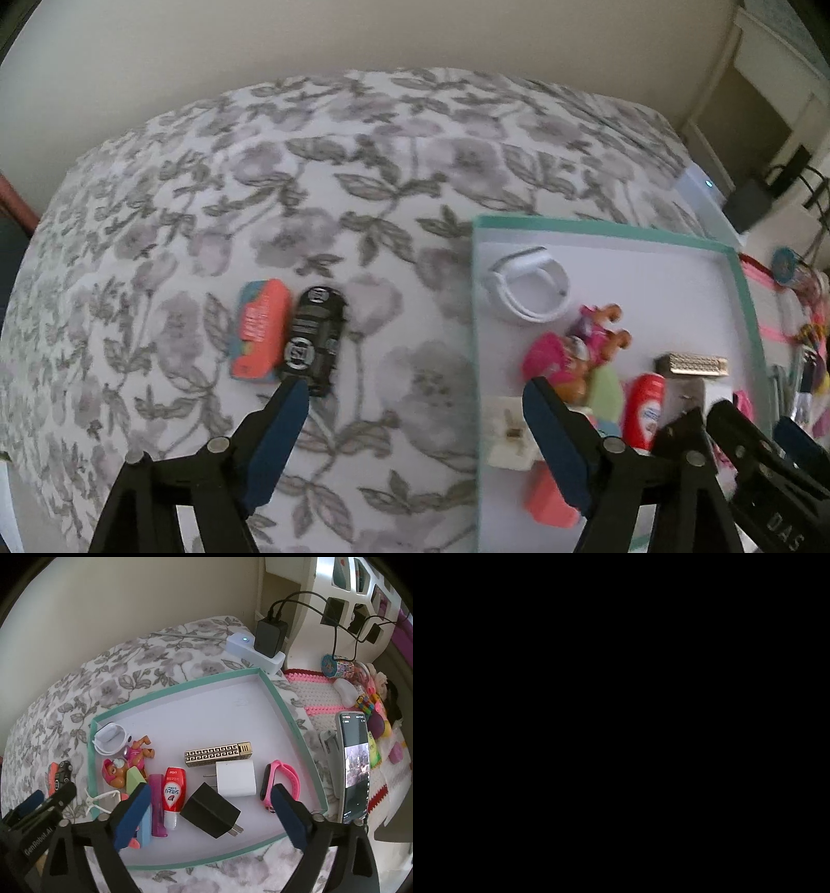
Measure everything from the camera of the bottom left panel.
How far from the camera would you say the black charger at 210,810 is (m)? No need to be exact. around 0.14 metres
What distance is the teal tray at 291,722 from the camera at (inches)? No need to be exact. around 8 inches
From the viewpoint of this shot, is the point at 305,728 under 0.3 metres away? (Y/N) Y
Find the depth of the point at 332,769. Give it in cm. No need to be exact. around 18 centimetres
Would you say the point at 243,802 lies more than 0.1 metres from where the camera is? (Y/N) Y
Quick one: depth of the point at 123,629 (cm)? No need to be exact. around 33 centimetres
